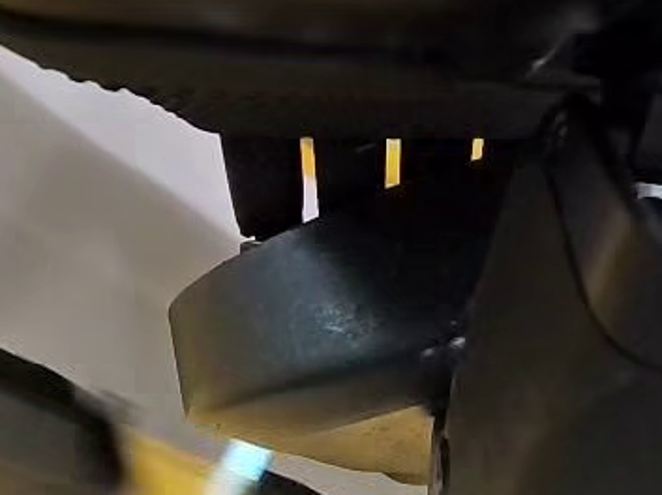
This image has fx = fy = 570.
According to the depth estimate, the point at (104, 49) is 0.066 m from the camera.
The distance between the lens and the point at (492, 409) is 0.074 m.
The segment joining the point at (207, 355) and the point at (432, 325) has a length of 0.054 m.
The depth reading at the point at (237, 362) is 0.120 m.
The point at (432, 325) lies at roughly 0.098 m from the camera.
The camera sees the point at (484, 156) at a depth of 0.106 m.
